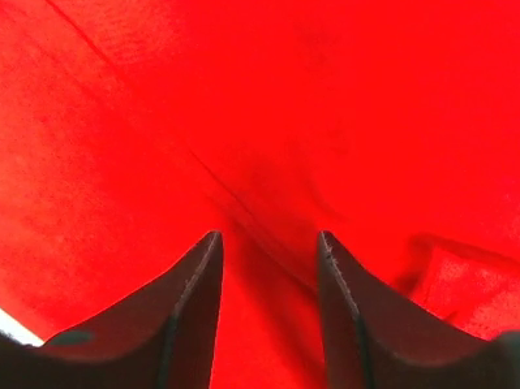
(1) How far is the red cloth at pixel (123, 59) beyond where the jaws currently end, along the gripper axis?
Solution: about 46 mm
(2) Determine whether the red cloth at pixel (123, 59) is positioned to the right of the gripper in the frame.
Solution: no
